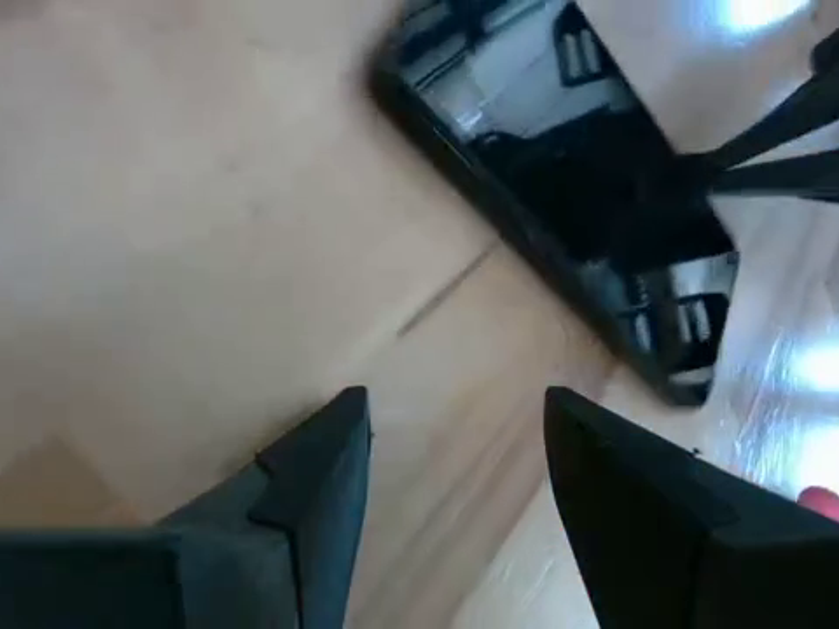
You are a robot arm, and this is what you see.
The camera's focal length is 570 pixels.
The gripper's vertical error to the black phone located at (500, 86), expressed in its own frame, is 2.4 in up.
In camera coordinates, the black phone located at (500, 86) has a depth of 5.6 in.
The lateral correction needed for the black phone located at (500, 86) is to the right.
